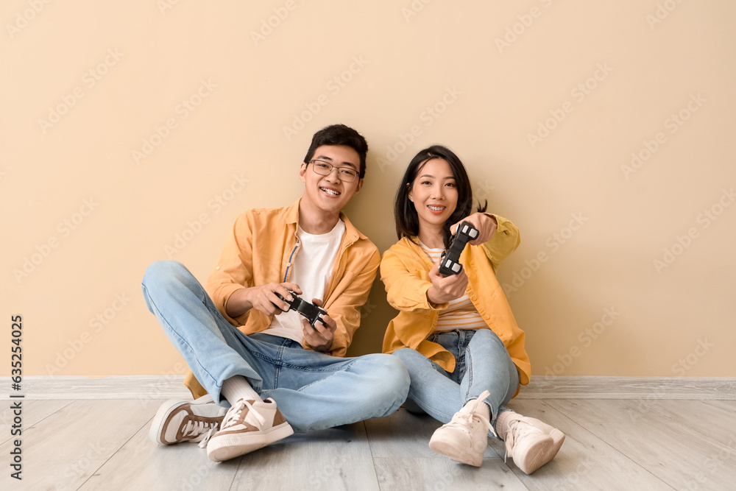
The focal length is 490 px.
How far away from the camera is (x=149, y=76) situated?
1.76 meters

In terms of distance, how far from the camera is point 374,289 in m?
1.81

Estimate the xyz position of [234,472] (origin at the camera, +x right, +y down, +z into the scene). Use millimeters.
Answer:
(-283, 480, 1036)

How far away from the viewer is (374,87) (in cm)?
180

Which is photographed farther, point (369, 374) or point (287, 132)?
point (287, 132)

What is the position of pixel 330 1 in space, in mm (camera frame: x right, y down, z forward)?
(-138, -888, 1779)

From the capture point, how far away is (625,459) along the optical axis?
1171mm

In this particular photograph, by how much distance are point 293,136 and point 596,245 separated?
1212 mm

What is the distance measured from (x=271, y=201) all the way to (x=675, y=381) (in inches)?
65.9

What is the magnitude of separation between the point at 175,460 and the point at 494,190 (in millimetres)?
1358

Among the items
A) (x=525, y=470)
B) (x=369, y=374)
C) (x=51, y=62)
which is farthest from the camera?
(x=51, y=62)

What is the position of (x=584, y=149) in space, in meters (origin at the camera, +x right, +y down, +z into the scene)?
(0.82, -0.36, 1.86)

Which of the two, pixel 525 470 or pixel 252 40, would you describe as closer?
pixel 525 470

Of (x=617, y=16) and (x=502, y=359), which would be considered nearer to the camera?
(x=502, y=359)

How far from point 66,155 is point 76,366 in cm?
75

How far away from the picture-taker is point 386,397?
1243 mm

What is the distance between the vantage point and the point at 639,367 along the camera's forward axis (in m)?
1.87

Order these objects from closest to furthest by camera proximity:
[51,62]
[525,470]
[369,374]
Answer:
1. [525,470]
2. [369,374]
3. [51,62]

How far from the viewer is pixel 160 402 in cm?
169

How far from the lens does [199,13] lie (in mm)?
1760

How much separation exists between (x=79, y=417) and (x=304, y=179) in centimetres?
103

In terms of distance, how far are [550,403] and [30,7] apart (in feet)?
7.62

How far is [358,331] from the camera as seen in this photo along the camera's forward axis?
1.80 meters
